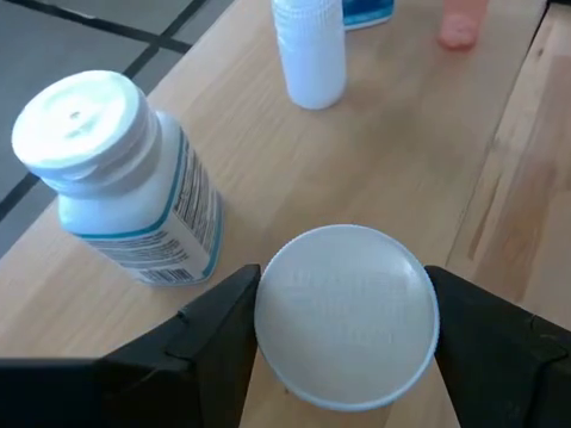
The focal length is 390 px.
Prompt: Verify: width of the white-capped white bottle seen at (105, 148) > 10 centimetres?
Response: Nope

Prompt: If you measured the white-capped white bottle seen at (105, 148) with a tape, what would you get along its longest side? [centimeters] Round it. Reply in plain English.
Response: Lengthwise, the white-capped white bottle seen at (105, 148) comes in at around 9 centimetres.

